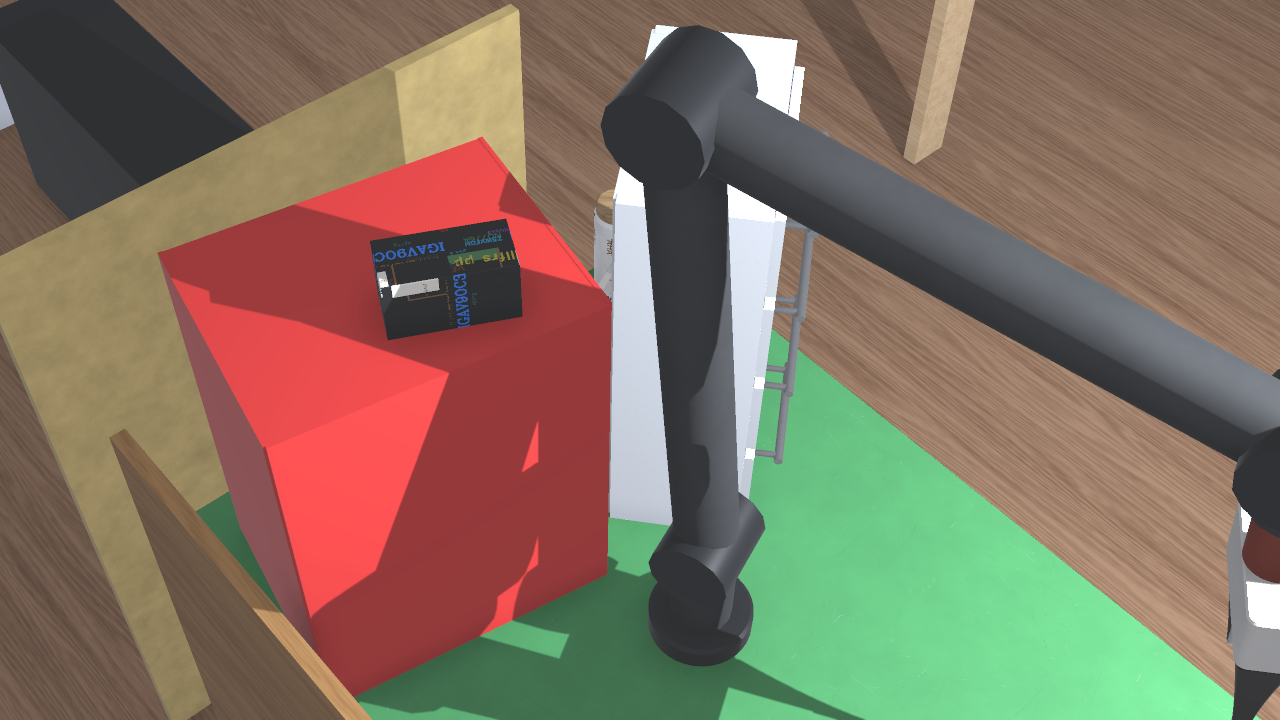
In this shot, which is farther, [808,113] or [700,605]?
[808,113]

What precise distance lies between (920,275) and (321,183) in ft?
3.880

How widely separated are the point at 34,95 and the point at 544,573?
6.654 feet

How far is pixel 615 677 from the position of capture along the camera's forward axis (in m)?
1.772

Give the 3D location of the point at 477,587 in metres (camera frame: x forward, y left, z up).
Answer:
(1.726, 0.183, -0.256)

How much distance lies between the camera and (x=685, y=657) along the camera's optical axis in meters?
1.770

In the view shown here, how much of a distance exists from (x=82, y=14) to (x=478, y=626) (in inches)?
82.67

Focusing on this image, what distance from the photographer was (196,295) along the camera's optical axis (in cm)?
149.6

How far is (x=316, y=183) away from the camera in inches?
85.41

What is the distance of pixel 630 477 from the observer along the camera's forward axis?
1.849 metres

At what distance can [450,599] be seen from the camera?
5.622 feet

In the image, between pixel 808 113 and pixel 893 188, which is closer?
pixel 893 188

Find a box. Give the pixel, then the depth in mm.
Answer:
(447, 278), 1422 mm

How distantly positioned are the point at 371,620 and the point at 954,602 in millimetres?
696

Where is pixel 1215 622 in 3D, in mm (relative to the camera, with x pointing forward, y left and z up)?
(2941, -1103, -503)

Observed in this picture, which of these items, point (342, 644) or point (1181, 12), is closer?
point (342, 644)

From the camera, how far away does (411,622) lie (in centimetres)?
170.3

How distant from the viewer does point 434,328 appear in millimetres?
1467
